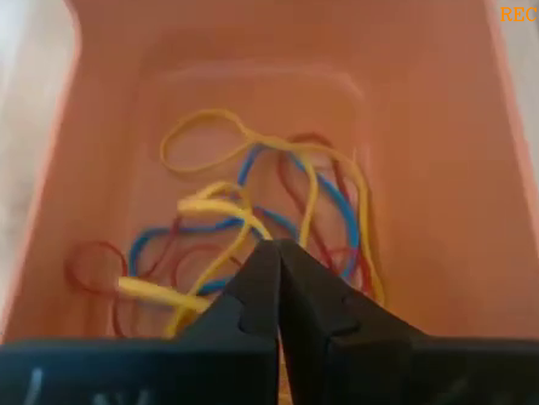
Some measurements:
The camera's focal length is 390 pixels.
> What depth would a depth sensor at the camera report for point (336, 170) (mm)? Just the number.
185
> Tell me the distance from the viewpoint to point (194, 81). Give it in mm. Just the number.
201
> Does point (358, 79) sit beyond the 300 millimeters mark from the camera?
No.
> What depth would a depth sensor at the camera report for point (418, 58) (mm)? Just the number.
165
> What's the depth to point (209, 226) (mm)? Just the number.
173
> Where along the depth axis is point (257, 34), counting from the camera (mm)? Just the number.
195
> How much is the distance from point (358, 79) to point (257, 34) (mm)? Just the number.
55
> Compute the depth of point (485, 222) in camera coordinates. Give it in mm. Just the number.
124
